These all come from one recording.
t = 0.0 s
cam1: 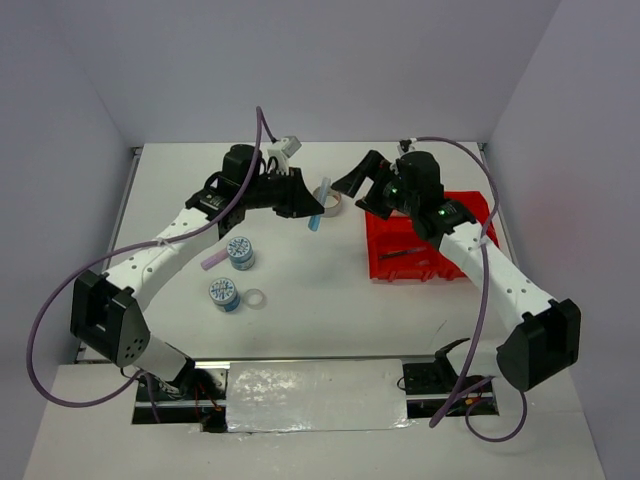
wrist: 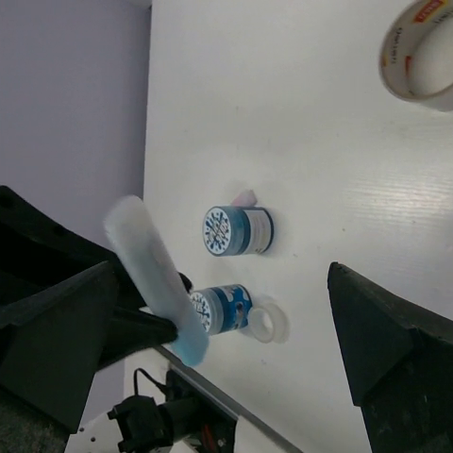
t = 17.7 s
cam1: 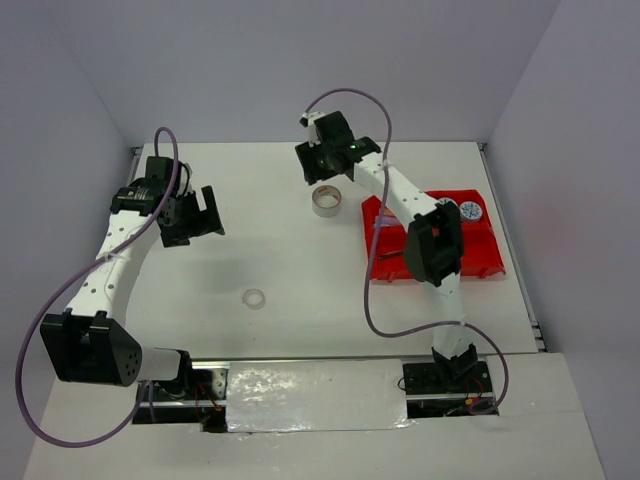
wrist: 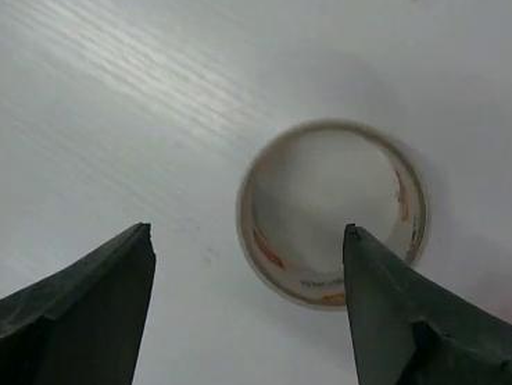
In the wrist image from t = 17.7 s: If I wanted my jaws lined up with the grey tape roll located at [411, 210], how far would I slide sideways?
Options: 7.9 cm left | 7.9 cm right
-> 7.9 cm right
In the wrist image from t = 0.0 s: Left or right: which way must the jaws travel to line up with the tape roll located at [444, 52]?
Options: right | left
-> right
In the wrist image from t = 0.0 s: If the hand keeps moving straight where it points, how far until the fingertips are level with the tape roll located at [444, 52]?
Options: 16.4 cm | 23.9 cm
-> 23.9 cm
